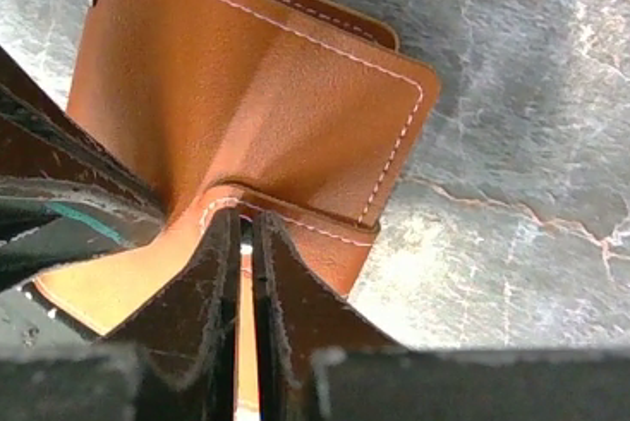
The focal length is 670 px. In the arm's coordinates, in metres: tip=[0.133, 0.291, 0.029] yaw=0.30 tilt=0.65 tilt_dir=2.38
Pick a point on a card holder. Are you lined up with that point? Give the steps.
Card holder: at (241, 102)
Where the gripper would land, going straight down: (277, 187)
Error right in the picture: about -0.002 m
Error up in the picture: about 0.027 m
Picture right, in the arm's axes = (cos(yaw), sin(yaw)) = (cos(0.30), sin(0.30)) = (0.955, 0.296)
Picture up, in the arm's axes = (-sin(yaw), cos(yaw)) = (-0.296, 0.955)
Move = error right * picture right + error up * picture up = -0.002 * (0.955, 0.296) + 0.027 * (-0.296, 0.955) = (-0.010, 0.025) m
Goal = tip + move = (0.133, 0.291) + (-0.010, 0.025) = (0.123, 0.316) m
Length of the move = sqrt((-0.010)^2 + 0.025^2) = 0.027 m
Lined up (within 0.02 m)? 0.027 >= 0.02, so no
